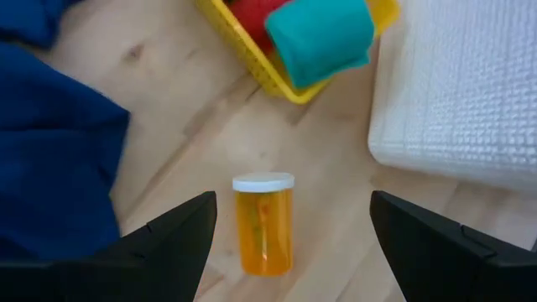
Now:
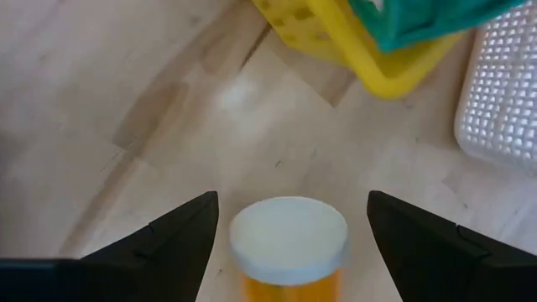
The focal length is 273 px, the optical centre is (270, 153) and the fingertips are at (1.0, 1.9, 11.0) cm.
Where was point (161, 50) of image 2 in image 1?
[209, 91]
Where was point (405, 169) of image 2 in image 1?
[340, 168]
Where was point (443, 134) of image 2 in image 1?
[362, 150]
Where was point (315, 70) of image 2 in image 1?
[283, 107]
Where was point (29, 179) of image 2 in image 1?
[143, 146]
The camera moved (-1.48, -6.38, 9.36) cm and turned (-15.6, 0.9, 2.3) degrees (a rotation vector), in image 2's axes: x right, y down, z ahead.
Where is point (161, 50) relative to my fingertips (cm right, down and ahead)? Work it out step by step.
In image 1: (209, 91)
Lens distortion: small
Without the rotation = (209, 91) rotated by (15.6, -0.9, -2.3) degrees = (193, 8)
Disparity in y = 8 - 50 = -42 px
Pixels from centre = 8 - 153 = -145 px
Depth = (focal length · move down - pixels from centre · move ahead) / disparity = (273 · (-6.38) - (-145) · 9.36) / (-42) = (-1741.74 - (-1357.2)) / (-42) = -384.54 / (-42) = 9.2 cm
Right of the camera = (x - centre x) · depth / focal length = (161 - 270) · 9.2 / 273 = -3.7 cm
Down from the camera = (y - centre y) · depth / focal length = (50 - 153) · 9.2 / 273 = -3.5 cm
Offset = (right, down, depth) - fingertips = (-3.7, -3.5, 9.2) - (1.0, 1.9, 11.0) = (-4.7, -5.4, -1.8) cm
Between the fingers? no
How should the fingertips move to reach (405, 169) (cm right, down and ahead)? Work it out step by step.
In image 1: (340, 168)
Lens distortion: small
Without the rotation = (340, 168) rotated by (15.6, -0.9, -2.3) degrees = (336, 90)
Disparity in y = 90 - 169 = -79 px
Pixels from centre = 90 - 153 = -63 px
Depth = (focal length · move down - pixels from centre · move ahead) / disparity = (273 · (-6.38) - (-63) · 9.36) / (-79) = (-1741.74 - (-589.68)) / (-79) = -1152.06 / (-79) = 14.6 cm
Right of the camera = (x - centre x) · depth / focal length = (405 - 270) · 14.6 / 273 = 7.2 cm
Down from the camera = (y - centre y) · depth / focal length = (169 - 153) · 14.6 / 273 = 0.9 cm
Offset = (right, down, depth) - fingertips = (7.2, 0.9, 14.6) - (1.0, 1.9, 11.0) = (6.2, -1.0, 3.6) cm
Between the fingers? no
